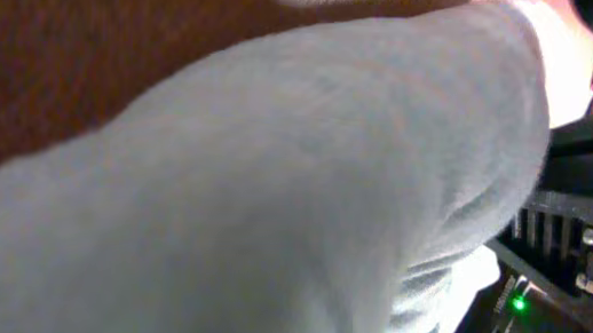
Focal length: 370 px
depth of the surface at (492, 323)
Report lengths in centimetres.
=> around 40 centimetres
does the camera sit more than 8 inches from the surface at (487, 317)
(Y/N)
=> Y
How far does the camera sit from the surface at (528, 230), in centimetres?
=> around 14 centimetres
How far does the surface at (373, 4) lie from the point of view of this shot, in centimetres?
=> around 11 centimetres
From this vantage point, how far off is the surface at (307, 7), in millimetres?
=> around 94 millimetres
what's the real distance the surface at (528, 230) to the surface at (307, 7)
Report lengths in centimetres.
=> around 11 centimetres
